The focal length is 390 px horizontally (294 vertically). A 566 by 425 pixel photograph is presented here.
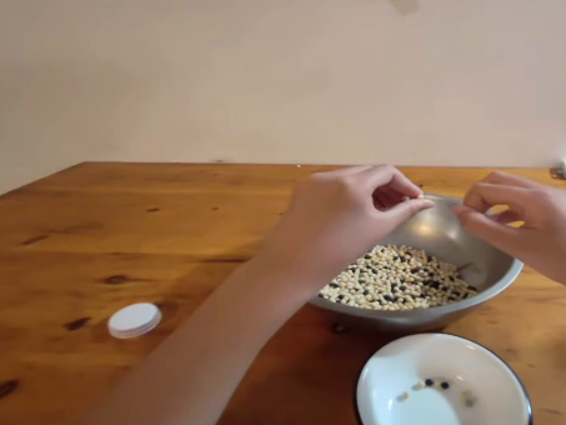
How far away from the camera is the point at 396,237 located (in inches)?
18.55

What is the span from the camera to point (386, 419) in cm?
28.5

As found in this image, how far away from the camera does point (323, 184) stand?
234 millimetres

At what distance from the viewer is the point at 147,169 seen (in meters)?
0.821

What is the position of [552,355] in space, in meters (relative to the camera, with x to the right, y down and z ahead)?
(0.231, 0.165, 0.315)

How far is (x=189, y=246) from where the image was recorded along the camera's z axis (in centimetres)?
55.5

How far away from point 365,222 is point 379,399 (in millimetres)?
173

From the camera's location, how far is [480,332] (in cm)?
34.8

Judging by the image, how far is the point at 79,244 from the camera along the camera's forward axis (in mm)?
589

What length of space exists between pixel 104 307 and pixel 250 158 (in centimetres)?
44.0

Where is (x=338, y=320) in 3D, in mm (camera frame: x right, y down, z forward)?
(56, 134, 393)

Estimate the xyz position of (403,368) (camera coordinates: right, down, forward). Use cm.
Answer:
(9.3, 15.4, 30.5)

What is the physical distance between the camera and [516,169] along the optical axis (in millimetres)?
671

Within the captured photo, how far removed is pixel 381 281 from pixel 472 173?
0.384 metres

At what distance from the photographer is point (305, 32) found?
2.001 feet

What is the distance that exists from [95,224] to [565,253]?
59.8cm
